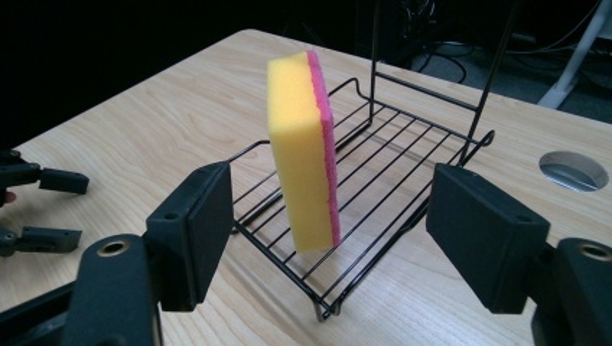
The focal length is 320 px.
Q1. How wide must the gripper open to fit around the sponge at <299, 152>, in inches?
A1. Approximately 1.1 in.

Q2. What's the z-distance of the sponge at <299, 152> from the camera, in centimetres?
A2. Its depth is about 14.6 cm.

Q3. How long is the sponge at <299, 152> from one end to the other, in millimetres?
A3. It's 123 mm long.

